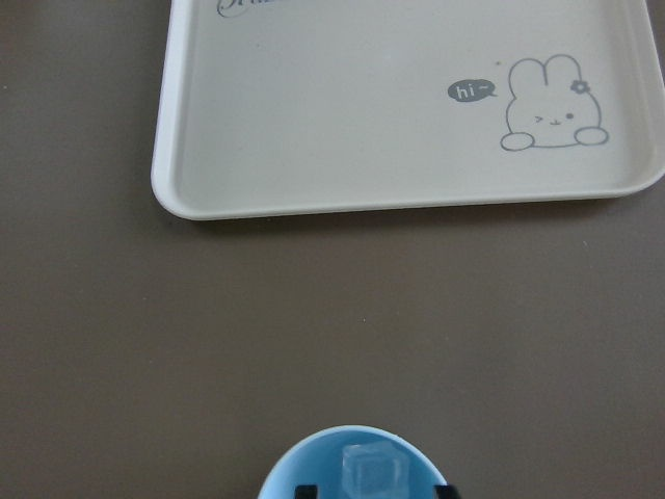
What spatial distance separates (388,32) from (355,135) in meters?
0.078

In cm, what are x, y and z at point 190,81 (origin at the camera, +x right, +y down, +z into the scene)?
(-10.0, -11.7, 33.7)

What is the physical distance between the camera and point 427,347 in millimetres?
263

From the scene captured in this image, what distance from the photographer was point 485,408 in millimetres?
250

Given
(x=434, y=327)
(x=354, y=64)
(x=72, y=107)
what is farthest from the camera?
(x=72, y=107)

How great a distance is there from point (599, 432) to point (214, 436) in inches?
7.92

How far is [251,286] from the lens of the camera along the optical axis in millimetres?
289

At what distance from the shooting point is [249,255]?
0.295 m

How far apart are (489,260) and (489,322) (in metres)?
0.035

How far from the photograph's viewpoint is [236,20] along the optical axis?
1.133 ft

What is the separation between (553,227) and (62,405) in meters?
0.306

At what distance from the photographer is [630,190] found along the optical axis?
0.257 m

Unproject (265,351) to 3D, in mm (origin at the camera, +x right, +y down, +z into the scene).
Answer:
(-39, 60, 277)

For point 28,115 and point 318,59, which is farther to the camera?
point 28,115

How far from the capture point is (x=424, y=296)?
0.271 meters

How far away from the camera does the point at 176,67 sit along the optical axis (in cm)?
33.5

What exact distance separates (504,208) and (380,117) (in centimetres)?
9.5

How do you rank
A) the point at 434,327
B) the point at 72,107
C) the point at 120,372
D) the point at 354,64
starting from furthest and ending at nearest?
the point at 72,107, the point at 354,64, the point at 120,372, the point at 434,327

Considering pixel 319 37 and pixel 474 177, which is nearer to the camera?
pixel 474 177

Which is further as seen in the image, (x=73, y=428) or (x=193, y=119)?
(x=193, y=119)

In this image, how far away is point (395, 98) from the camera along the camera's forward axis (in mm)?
307

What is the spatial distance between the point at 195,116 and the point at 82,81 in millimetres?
101

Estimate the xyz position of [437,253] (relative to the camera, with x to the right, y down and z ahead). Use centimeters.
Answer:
(6.0, 0.3, 27.6)
